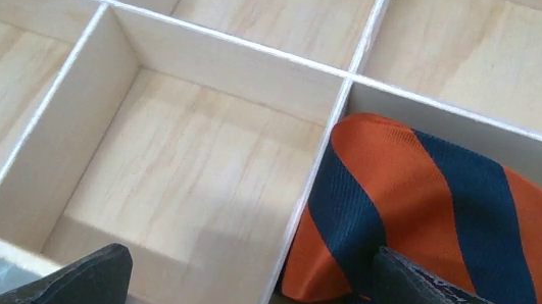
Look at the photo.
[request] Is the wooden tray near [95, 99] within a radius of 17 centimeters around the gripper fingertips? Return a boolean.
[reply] True
